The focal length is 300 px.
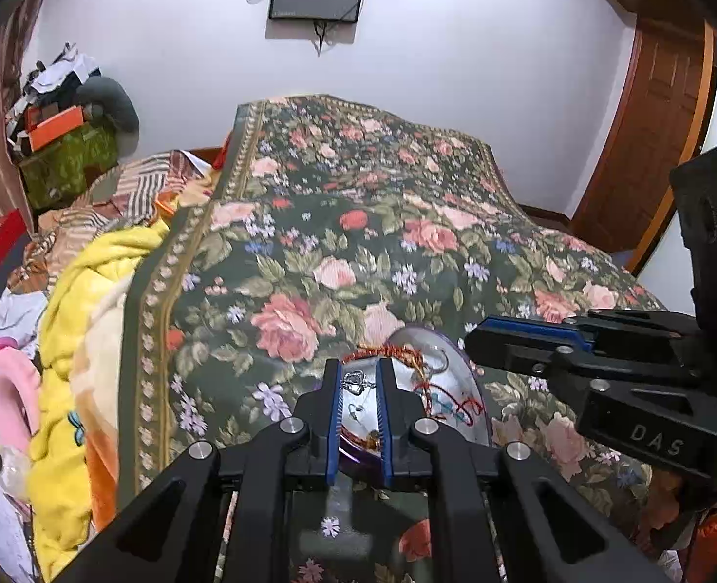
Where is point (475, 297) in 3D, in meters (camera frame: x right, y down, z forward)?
(0.106, 0.005, 0.257)

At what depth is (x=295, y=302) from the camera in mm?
221

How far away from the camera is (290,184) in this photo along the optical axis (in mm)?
497

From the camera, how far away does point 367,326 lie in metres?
0.217

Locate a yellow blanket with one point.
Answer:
(68, 369)

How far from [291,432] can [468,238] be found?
0.919 feet

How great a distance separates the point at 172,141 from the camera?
1210mm

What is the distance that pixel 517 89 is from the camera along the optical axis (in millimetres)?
1269

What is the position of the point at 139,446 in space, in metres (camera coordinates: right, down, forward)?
(-0.158, 0.111, 0.150)

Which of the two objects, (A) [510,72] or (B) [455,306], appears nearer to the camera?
(B) [455,306]

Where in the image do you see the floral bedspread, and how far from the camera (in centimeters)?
(360,213), 29.6 centimeters

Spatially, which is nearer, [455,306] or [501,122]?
[455,306]

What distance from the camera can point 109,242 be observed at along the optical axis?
28.9 cm

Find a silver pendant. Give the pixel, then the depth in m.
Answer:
(353, 382), 0.155 m

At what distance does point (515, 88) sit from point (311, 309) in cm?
184.7

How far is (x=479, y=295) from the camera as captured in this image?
0.259m

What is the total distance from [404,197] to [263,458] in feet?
1.079

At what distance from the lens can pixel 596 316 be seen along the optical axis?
0.405 feet

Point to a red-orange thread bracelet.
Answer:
(389,352)

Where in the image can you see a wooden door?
(652,140)

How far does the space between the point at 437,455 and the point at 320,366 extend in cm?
13.3

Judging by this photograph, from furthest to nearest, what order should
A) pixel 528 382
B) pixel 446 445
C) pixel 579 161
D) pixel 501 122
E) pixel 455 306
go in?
pixel 579 161 → pixel 501 122 → pixel 455 306 → pixel 528 382 → pixel 446 445
